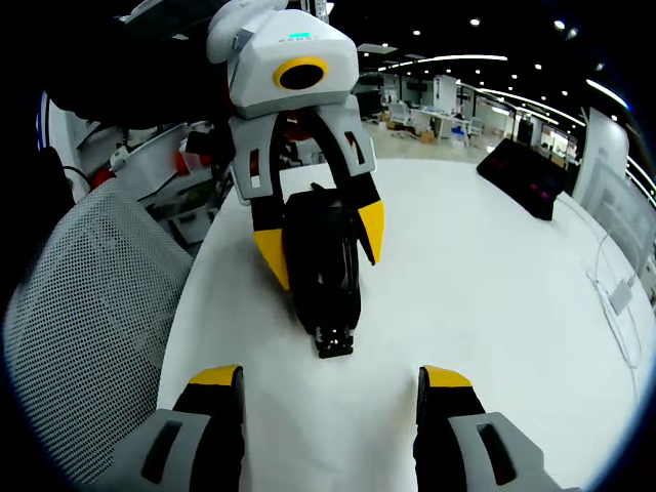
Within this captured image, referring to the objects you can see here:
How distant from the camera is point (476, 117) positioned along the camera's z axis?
3.513 m

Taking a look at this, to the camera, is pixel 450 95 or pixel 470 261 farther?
pixel 450 95

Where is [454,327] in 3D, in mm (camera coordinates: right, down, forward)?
(99, 53, 146)

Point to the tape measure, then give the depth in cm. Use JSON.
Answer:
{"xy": [325, 261], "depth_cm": 13.1}

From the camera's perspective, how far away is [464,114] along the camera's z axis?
11.901 feet

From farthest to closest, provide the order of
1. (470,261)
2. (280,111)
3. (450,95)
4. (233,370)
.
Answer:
(450,95) → (470,261) → (280,111) → (233,370)

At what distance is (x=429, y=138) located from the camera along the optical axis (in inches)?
126.43

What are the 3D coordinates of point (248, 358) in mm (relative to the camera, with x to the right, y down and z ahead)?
(-60, 73, 142)

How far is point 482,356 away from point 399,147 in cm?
344.7

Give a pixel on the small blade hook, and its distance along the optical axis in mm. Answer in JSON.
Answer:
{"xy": [334, 344], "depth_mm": 138}

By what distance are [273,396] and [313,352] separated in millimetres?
44

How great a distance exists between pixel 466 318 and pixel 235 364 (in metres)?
0.186

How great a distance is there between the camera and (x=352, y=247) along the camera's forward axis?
13.4 cm

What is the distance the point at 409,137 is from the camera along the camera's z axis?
11.127ft

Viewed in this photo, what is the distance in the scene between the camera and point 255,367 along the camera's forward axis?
0.136 m

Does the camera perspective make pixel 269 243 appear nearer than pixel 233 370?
No

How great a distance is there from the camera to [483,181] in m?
0.361

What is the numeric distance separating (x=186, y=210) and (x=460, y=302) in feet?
5.054

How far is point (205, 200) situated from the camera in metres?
1.246
